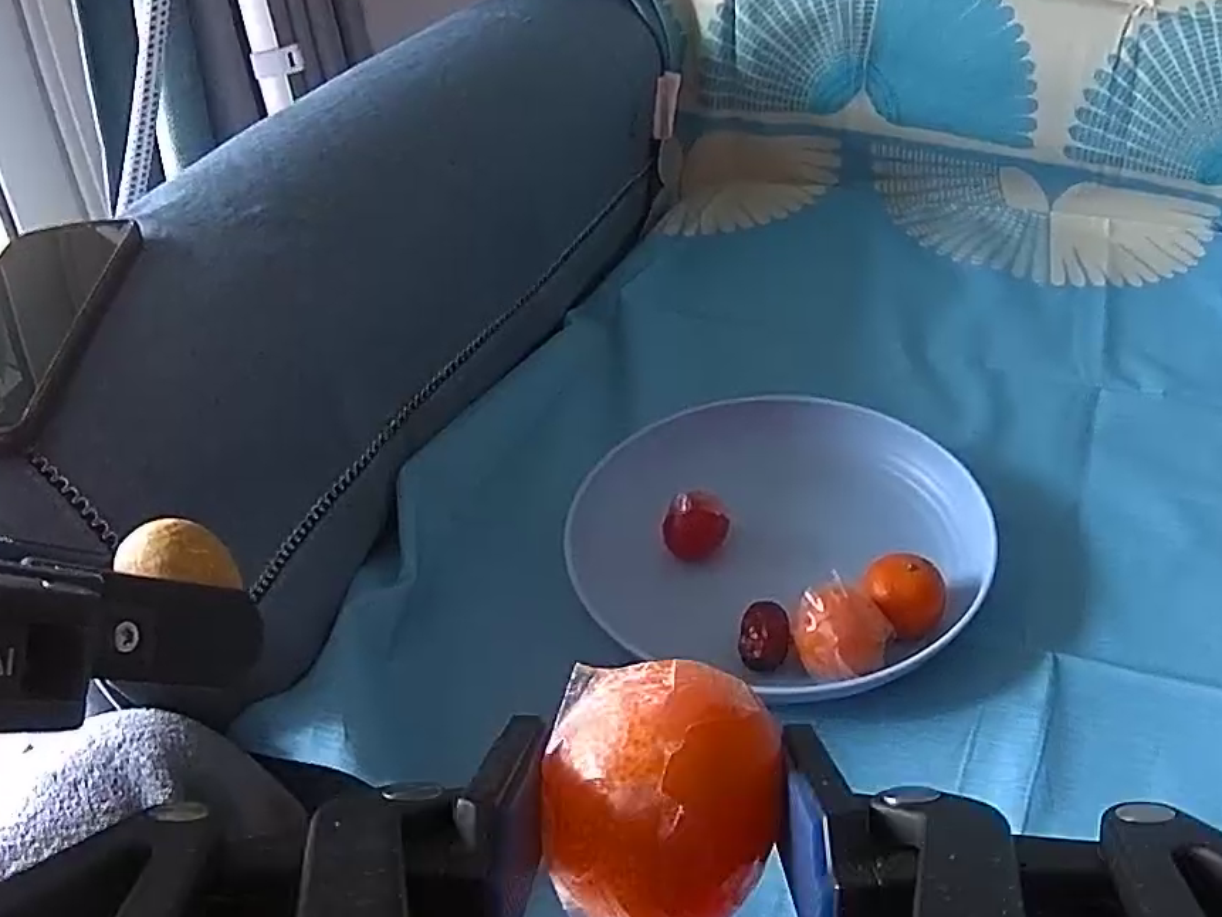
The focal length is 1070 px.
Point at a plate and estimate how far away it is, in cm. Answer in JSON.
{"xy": [828, 486], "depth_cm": 53.1}
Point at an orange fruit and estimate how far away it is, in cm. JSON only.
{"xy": [662, 774], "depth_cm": 12.4}
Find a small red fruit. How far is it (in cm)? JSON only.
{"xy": [693, 530], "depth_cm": 49.4}
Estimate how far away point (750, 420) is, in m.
0.55
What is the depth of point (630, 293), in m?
0.70
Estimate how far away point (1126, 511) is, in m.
0.51
